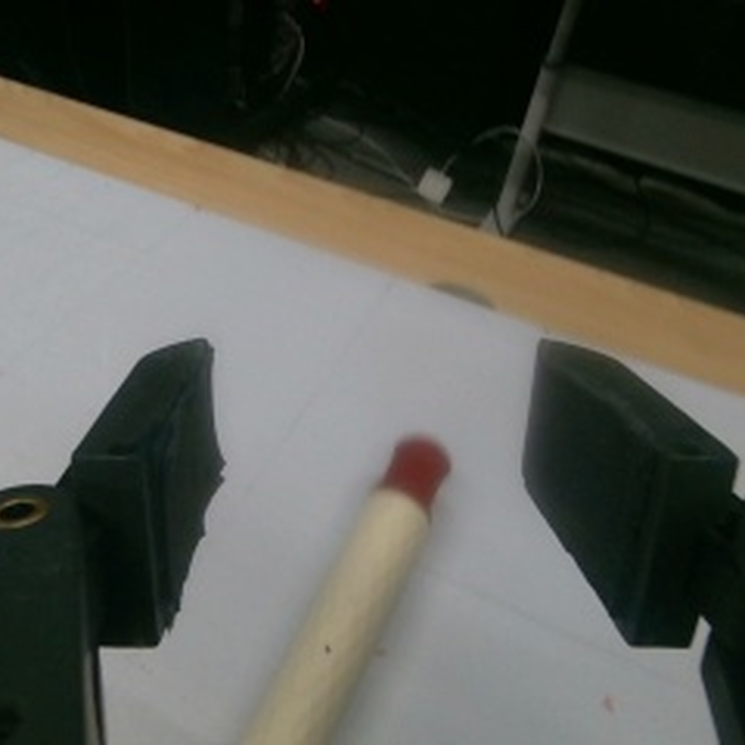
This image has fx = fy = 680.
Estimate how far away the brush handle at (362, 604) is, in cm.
21.1
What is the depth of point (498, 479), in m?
0.263
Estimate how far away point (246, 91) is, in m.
1.732
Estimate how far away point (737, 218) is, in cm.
163.4
